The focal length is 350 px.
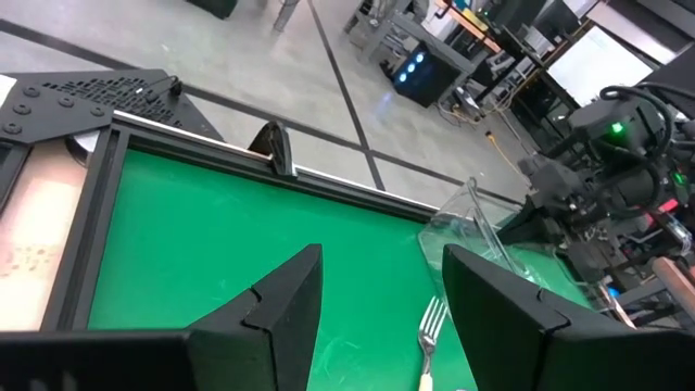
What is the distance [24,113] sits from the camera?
0.243 meters

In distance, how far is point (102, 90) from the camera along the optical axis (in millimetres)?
650

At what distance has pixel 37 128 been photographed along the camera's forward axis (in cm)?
24.2

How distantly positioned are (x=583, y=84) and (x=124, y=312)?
18.854 feet

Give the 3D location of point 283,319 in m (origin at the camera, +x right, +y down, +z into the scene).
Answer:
(-0.012, 0.022, 0.065)

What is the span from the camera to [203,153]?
0.326 meters

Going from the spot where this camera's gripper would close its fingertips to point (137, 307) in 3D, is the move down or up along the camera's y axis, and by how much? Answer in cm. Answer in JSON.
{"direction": "down", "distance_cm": 5.2}

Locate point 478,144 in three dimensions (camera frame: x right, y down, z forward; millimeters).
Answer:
(1380, -585, 3807)

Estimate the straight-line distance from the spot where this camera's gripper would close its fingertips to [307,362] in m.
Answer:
0.038

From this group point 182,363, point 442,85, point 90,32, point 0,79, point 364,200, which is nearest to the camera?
point 182,363

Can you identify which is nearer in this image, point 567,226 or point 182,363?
point 182,363

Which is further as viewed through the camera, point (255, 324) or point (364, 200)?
point (364, 200)

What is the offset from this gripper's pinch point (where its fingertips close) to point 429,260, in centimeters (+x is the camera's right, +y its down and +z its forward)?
(9.1, 6.0, 34.2)

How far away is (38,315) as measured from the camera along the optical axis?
19.7 centimetres

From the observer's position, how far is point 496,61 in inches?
165.69

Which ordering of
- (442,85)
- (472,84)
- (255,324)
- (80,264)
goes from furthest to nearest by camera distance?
(472,84) > (442,85) > (80,264) > (255,324)

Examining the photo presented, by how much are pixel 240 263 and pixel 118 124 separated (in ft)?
0.503

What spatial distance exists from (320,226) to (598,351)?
13.41 inches

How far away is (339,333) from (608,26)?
5.827 metres

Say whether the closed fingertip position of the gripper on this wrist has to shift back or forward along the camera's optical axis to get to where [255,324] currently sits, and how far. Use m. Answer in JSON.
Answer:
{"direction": "back", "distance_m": 0.050}

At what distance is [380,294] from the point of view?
0.371 meters

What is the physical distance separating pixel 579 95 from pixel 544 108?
55.5 centimetres

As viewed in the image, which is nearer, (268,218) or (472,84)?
(268,218)

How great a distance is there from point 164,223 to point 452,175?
278.7cm

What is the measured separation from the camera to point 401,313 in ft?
1.221

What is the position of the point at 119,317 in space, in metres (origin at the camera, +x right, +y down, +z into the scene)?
(-0.145, 0.074, 0.218)

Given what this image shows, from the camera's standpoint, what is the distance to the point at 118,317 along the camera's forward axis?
217 millimetres
